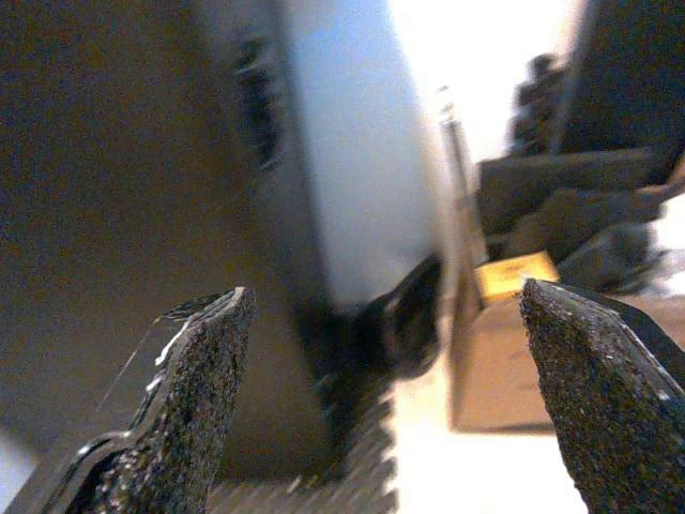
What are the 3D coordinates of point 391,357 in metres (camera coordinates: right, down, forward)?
(0.092, 0.201, 0.865)

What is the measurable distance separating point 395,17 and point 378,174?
0.883ft

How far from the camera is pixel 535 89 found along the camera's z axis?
2.247ft

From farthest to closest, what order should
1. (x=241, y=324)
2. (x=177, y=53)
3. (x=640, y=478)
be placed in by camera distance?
(x=177, y=53) → (x=241, y=324) → (x=640, y=478)

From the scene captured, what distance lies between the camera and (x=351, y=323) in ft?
3.244

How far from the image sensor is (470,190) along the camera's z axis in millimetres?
680

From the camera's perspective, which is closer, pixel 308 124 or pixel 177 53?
pixel 177 53

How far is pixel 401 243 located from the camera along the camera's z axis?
926mm

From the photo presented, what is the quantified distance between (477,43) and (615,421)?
71.8 centimetres

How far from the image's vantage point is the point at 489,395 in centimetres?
72.9

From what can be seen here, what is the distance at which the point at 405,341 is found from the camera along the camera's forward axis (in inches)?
33.24

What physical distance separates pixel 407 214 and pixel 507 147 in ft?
0.740

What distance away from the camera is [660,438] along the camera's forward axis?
0.199 feet

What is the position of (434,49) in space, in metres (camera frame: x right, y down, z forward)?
(0.140, -0.323, 0.684)

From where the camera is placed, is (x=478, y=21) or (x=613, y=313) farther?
(x=478, y=21)

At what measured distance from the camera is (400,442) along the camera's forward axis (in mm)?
832

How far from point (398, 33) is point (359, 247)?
0.424 meters

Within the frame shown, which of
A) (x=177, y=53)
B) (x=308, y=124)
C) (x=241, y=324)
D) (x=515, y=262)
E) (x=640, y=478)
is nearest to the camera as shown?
(x=640, y=478)

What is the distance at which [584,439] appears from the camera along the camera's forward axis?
8.0 cm

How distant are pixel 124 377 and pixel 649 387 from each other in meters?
0.077

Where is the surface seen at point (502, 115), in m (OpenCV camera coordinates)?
(0.267, -0.238, 0.737)

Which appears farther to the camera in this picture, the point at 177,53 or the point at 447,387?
the point at 447,387
